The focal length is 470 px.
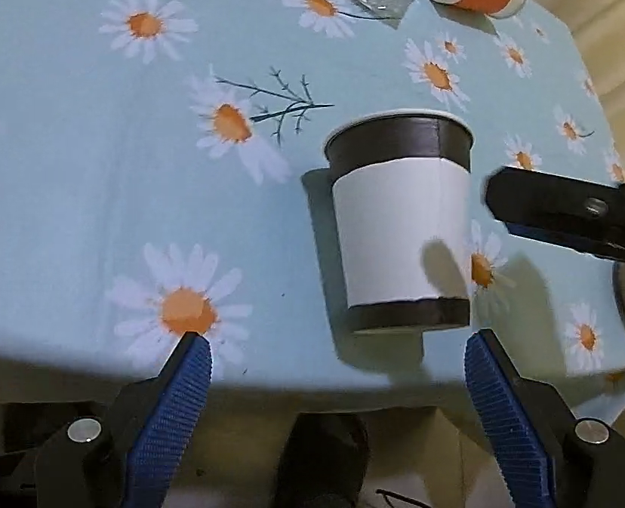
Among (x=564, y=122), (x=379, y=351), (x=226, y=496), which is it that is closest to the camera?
(x=379, y=351)

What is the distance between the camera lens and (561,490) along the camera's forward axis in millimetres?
64

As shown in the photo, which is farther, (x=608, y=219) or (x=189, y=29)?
(x=189, y=29)

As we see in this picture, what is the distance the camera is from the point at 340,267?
0.760 ft

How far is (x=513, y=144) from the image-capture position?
1.172ft

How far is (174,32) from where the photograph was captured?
0.227 m

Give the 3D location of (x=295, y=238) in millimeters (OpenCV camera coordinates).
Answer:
(-8, -7, 224)

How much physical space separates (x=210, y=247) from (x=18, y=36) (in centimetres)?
14.7

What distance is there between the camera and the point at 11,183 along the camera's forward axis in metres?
0.163

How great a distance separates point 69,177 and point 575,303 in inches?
13.99

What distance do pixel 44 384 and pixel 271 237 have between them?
0.404 ft

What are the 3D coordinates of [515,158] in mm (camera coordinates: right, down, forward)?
(166, -77, 351)

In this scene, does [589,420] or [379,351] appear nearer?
[589,420]

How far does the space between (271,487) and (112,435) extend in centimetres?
57.9

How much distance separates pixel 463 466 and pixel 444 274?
70.6 centimetres

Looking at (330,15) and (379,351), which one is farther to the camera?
(330,15)

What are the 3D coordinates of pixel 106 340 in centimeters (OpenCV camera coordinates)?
(-8.0, 3.4, 16.6)

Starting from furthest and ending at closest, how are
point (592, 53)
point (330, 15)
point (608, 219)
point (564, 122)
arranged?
point (592, 53)
point (564, 122)
point (330, 15)
point (608, 219)

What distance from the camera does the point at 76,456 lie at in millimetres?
71

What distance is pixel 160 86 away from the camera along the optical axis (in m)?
0.213

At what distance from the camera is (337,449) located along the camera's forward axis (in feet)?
1.934

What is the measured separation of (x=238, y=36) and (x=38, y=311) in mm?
186

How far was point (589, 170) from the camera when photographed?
426 millimetres
